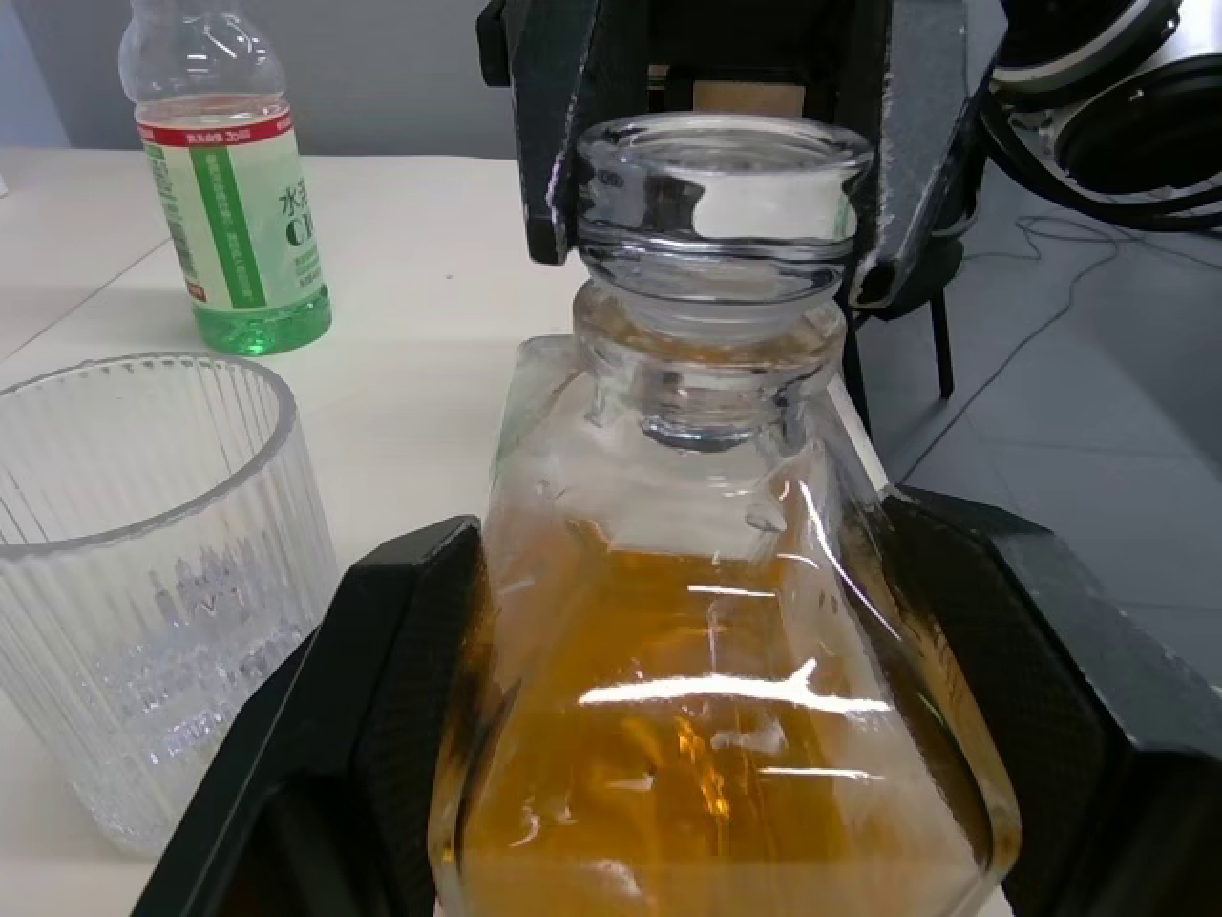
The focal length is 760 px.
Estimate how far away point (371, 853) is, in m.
0.064
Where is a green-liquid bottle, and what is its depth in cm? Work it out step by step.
Location: (201, 71)
Edges: (158, 191), (297, 148)
Span in pixels = √((297 - 158)² + (191 - 148)²) = 145 px
True span ≈ 6.1 cm
Depth = focal length · true span / span in pixels = 760 · 6.1 / 145 = 32.0 cm
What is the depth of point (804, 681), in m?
0.077
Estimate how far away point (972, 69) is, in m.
0.079
